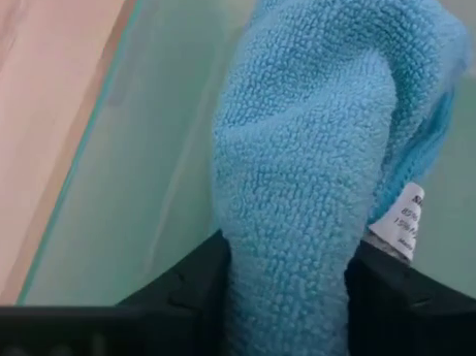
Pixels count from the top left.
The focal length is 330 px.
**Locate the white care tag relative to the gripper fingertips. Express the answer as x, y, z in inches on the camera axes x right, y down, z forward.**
(1.4, -0.1, -0.2)

